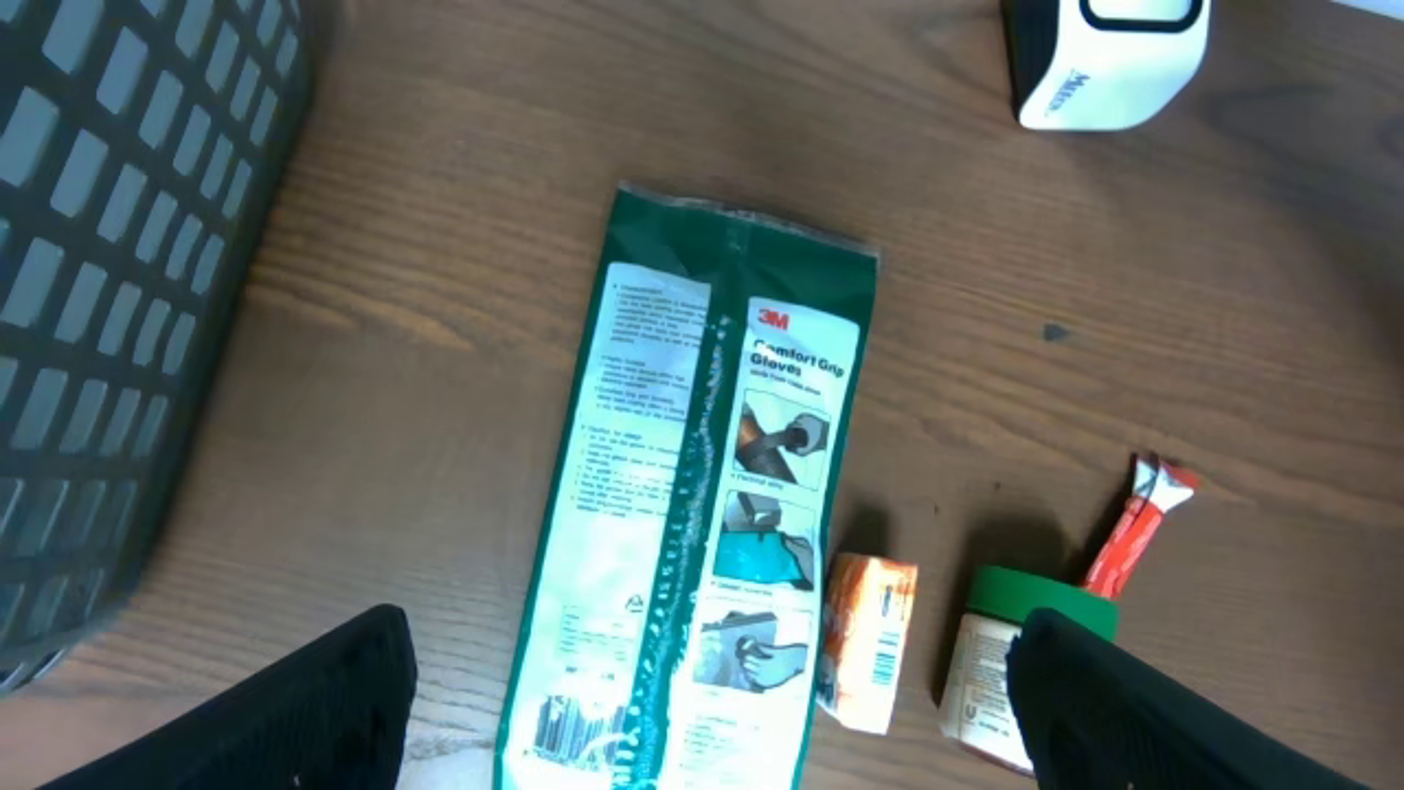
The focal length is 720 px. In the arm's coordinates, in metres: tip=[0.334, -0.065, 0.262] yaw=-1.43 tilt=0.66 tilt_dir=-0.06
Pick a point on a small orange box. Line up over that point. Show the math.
Small orange box: at (869, 582)
Where the gripper would land: (625, 566)
Gap right in the picture ≈ 0.110 m
Gap up in the picture ≈ -0.007 m
Picture right, in the arm's axes = (cos(yaw), sin(yaw)) = (cos(-1.43), sin(-1.43)) = (0.140, -0.990)
Picture up, in the arm's axes = (-sin(yaw), cos(yaw)) = (0.990, 0.140)
Move = gap right * picture right + gap up * picture up = 0.110 * (0.140, -0.990) + (-0.007) * (0.990, 0.140) = (0.008, -0.110) m
New position = tip + move = (0.334, -0.065) + (0.008, -0.110) = (0.342, -0.175) m
Distance to move = sqrt(0.008^2 + (-0.110)^2) = 0.110 m
Lined up before the move (within 0.02 m)? 0.110 >= 0.02, so no
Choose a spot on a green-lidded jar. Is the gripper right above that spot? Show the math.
Green-lidded jar: at (1012, 593)
Where the gripper would land: (625, 566)
Gap right in the picture ≈ 0.189 m
Gap up in the picture ≈ -0.014 m
Picture right, in the arm's axes = (cos(yaw), sin(yaw)) = (cos(-1.43), sin(-1.43)) = (0.140, -0.990)
Picture up, in the arm's axes = (-sin(yaw), cos(yaw)) = (0.990, 0.140)
Move = gap right * picture right + gap up * picture up = 0.189 * (0.140, -0.990) + (-0.014) * (0.990, 0.140) = (0.013, -0.189) m
New position = tip + move = (0.334, -0.065) + (0.013, -0.189) = (0.347, -0.254) m
Distance to move = sqrt(0.013^2 + (-0.189)^2) = 0.189 m
Lined up (within 0.02 m)? 0.189 >= 0.02, so no
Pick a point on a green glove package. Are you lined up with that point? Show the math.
Green glove package: at (661, 687)
Where the gripper would land: (625, 566)
Gap right in the picture ≈ 0.018 m
Gap up in the picture ≈ -0.052 m
Picture right, in the arm's axes = (cos(yaw), sin(yaw)) = (cos(-1.43), sin(-1.43)) = (0.140, -0.990)
Picture up, in the arm's axes = (-sin(yaw), cos(yaw)) = (0.990, 0.140)
Move = gap right * picture right + gap up * picture up = 0.018 * (0.140, -0.990) + (-0.052) * (0.990, 0.140) = (-0.049, -0.025) m
New position = tip + move = (0.334, -0.065) + (-0.049, -0.025) = (0.285, -0.090) m
Distance to move = sqrt((-0.049)^2 + (-0.025)^2) = 0.055 m
Lined up (within 0.02 m)? 0.055 >= 0.02, so no
